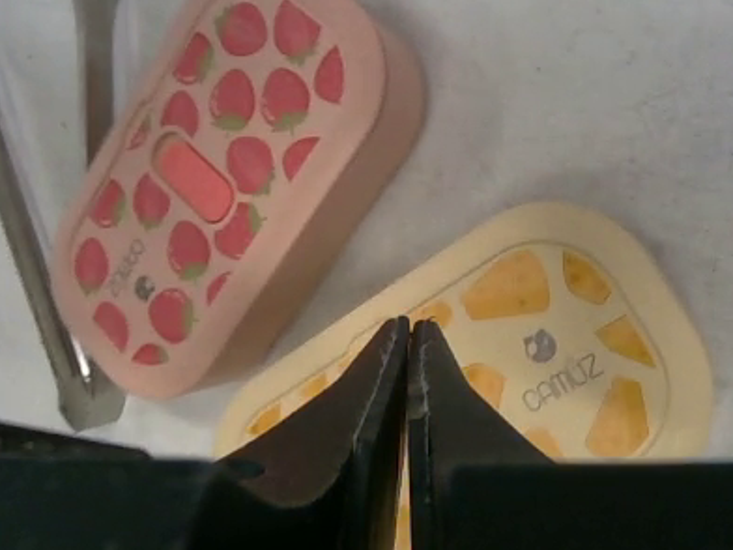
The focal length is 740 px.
[INFO] camera-to-pixel (242,373) distance (centimetres): 33.2
[INFO] more remote of pixel (380,94) and pixel (305,326): pixel (305,326)
[INFO] pixel (685,317) depth from viewpoint (centimetres): 21.4
